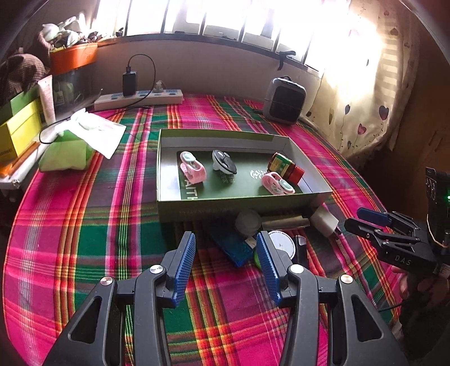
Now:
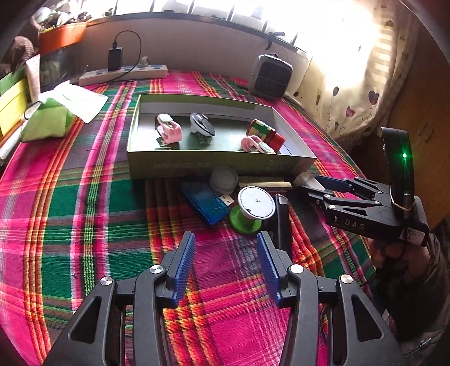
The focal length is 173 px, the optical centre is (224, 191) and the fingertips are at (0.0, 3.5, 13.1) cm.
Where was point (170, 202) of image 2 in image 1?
[199, 245]
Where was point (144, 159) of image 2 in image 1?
[174, 207]
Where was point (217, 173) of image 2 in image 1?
[242, 217]
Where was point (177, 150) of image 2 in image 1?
[205, 198]
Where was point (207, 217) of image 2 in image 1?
[234, 259]
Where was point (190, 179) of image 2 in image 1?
[217, 224]
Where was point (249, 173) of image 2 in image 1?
[271, 212]
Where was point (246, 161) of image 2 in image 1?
[267, 203]
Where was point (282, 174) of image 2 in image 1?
[301, 209]
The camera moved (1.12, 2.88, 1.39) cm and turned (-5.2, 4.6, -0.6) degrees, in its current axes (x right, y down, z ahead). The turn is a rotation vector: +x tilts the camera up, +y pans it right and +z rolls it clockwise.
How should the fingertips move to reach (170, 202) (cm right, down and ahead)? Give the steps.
Same point in image 1: (199, 245)
Lens distortion: too large to triangulate
Estimated depth ≈ 15.7 cm
Right of the camera = (x - centre x) × depth / focal length = (170 - 224) × 15.7 / 173 = -4.9 cm
Down from the camera = (y - centre y) × depth / focal length = (202 - 191) × 15.7 / 173 = 1.0 cm
Offset = (right, down, depth) - fingertips = (-4.9, 1.0, 15.7) - (0.0, 3.5, 13.1) = (-4.9, -2.5, 2.6) cm
Between the fingers? no
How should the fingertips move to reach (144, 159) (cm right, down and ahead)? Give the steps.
Same point in image 1: (174, 207)
Lens distortion: too large to triangulate
Estimated depth ≈ 14.3 cm
Right of the camera ≈ -7.2 cm
Down from the camera ≈ -2.9 cm
Offset = (right, down, depth) - fingertips = (-7.2, -2.9, 14.3) - (0.0, 3.5, 13.1) = (-7.2, -6.4, 1.2) cm
Between the fingers? no
